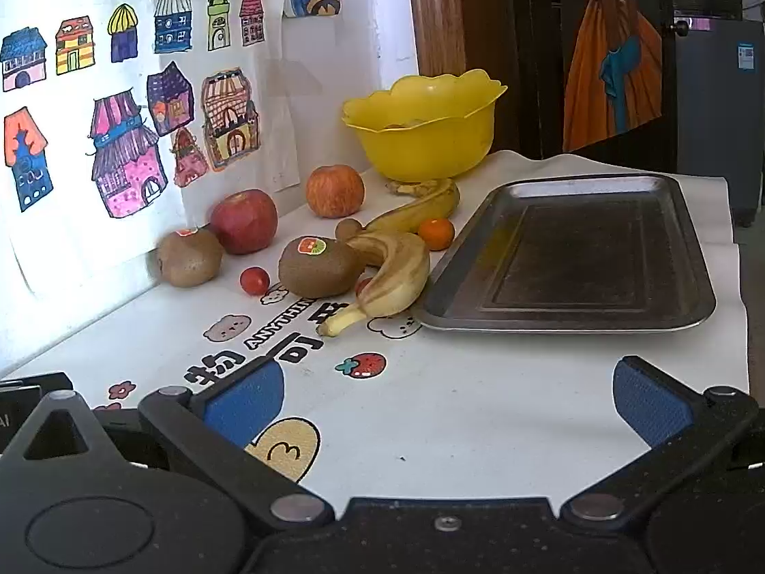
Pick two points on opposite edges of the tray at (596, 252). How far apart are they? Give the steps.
Physical size ≈ 20.3 cm
Opposite edges: (444, 256), (701, 252)
Size in the image = sqrt((701 - 444)^2 + (256 - 252)^2) = 257 px
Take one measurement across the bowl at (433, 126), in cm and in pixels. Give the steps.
Physical size ≈ 16.8 cm
Opposite edges: (357, 134), (494, 121)
Size in the image = sqrt((494 - 357)^2 + (134 - 121)^2) = 138 px
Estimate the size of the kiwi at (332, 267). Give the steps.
Physical size ≈ 6.8 cm
Opposite edges: (279, 267), (365, 267)
Size in the image = 365 - 279 = 86 px
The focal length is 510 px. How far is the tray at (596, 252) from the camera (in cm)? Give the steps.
Distance from the camera = focal length * physical size / size in the image = 510 * 20.3 / 257 = 40.3 cm
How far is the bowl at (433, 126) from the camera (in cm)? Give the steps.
Distance from the camera = focal length * physical size / size in the image = 510 * 16.8 / 138 = 62.1 cm
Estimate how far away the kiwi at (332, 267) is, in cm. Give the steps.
Distance from the camera = focal length * physical size / size in the image = 510 * 6.8 / 86 = 40.3 cm
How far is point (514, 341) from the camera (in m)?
0.321
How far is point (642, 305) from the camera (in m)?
0.324
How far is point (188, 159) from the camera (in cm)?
46.5
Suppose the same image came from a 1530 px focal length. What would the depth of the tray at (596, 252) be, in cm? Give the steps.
Distance from the camera = focal length * physical size / size in the image = 1530 * 20.3 / 257 = 120.9 cm
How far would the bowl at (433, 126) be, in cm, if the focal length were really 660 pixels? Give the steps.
Distance from the camera = focal length * physical size / size in the image = 660 * 16.8 / 138 = 80.3 cm
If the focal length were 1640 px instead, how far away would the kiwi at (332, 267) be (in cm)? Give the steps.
Distance from the camera = focal length * physical size / size in the image = 1640 * 6.8 / 86 = 129.7 cm
